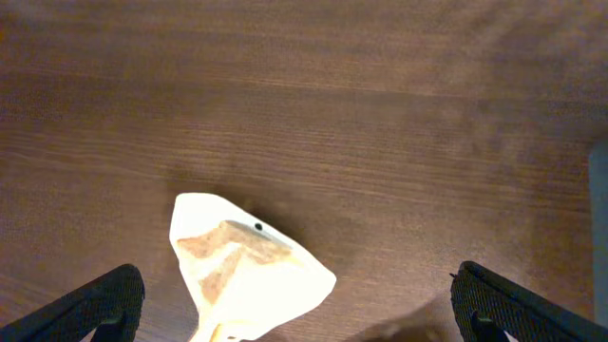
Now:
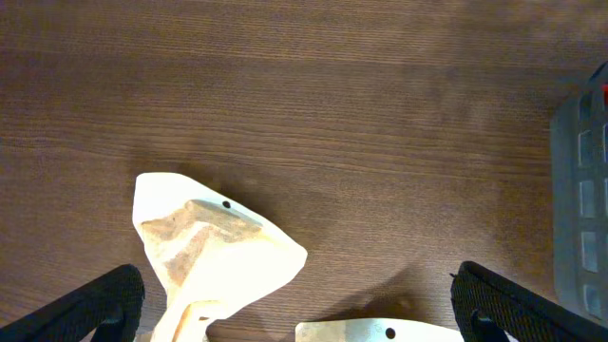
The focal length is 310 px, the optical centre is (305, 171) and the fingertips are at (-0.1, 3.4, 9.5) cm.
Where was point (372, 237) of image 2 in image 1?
[400, 266]
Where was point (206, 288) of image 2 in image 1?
[237, 307]
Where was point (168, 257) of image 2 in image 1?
[202, 276]
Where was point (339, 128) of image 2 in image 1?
[370, 156]
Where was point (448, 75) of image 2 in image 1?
[480, 107]
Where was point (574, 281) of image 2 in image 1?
out of view
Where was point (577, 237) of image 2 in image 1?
out of view
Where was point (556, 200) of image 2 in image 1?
[595, 239]
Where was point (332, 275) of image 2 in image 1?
[360, 301]
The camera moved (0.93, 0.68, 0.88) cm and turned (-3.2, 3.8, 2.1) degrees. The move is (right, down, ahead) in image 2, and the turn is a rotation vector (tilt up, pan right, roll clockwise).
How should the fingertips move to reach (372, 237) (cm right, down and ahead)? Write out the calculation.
Same point in image 1: (400, 266)
Lens distortion: small
Corrected for the turn = (400, 266) rotated by (3.2, -3.8, -2.1) degrees = (380, 243)
Shift in x = 380 − 372 = 8 px, too small to triangulate
Depth ≈ 26.9 cm
Right of the camera = (x − centre x) × depth ÷ focal length = (372 − 305) × 26.9 ÷ 310 = 5.8 cm
Down from the camera = (y − centre y) × depth ÷ focal length = (237 − 171) × 26.9 ÷ 310 = 5.7 cm
Offset = (right, down, depth) − fingertips = (5.8, 5.7, 26.9) − (-0.1, 3.4, 9.5) = (5.9, 2.3, 17.4) cm
Between the fingers? no
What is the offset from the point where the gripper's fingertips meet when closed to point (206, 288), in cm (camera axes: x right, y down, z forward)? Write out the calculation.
Same point in image 1: (237, 307)
Lens distortion: small
Corrected for the turn = (237, 307) rotated by (3.2, -3.8, -2.1) degrees = (222, 292)
Shift in x = 222 − 206 = 16 px
Pixels from centre = 222 − 305 = -83 px
Depth = (focal length × move right − pixels from centre × move ahead) ÷ shift = (310 × 0.93 − (-83) × 0.88) ÷ 16 = (288.3 − (-73.04)) ÷ 16 = 361.34 ÷ 16 = 22.6 cm
Right of the camera = (x − centre x) × depth ÷ focal length = (206 − 305) × 22.6 ÷ 310 = -7.2 cm
Down from the camera = (y − centre y) × depth ÷ focal length = (288 − 171) × 22.6 ÷ 310 = 8.5 cm
Offset = (right, down, depth) − fingertips = (-7.2, 8.5, 22.6) − (-0.1, 3.4, 9.5) = (-7.1, 5.1, 13.1) cm
Between the fingers? no
